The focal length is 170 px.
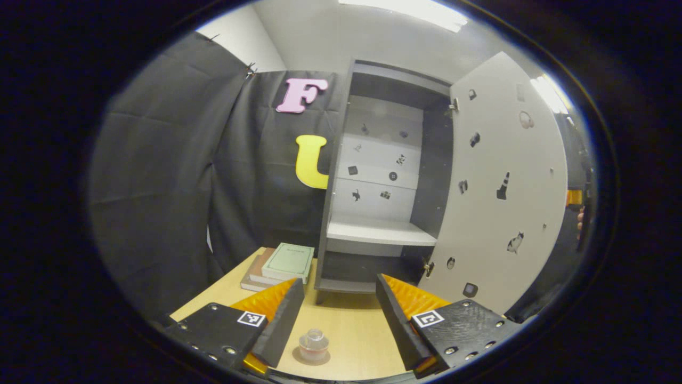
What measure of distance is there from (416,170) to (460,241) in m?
0.506

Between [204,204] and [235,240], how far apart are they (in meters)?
0.345

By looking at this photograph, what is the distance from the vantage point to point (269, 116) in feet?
3.245

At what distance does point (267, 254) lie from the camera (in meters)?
0.787

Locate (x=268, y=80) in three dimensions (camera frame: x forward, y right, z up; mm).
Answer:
(982, -572, 1044)

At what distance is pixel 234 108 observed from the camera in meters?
0.924

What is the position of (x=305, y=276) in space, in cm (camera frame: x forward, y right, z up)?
(59.8, -13.7, -36.8)

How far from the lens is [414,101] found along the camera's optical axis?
0.647 metres

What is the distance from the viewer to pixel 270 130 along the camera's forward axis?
0.991m

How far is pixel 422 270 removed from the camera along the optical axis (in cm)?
54.2

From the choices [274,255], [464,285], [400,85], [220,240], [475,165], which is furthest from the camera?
[220,240]

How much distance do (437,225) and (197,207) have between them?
4.114 feet

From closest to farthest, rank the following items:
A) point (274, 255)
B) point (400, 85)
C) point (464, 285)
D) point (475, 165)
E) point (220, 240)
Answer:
point (464, 285) → point (475, 165) → point (400, 85) → point (274, 255) → point (220, 240)

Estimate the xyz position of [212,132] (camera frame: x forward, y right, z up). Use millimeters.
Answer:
(824, -845, 473)

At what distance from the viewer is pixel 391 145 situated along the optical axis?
78.6 cm

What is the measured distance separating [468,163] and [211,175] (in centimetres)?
132.4

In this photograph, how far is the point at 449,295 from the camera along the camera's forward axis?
33.2 centimetres

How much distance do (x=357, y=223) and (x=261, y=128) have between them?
0.928 m

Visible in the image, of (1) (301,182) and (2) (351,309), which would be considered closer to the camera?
(2) (351,309)

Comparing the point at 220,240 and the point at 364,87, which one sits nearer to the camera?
the point at 364,87

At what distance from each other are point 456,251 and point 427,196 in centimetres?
33.1

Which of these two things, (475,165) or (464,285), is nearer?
(464,285)

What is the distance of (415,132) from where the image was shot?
2.545ft
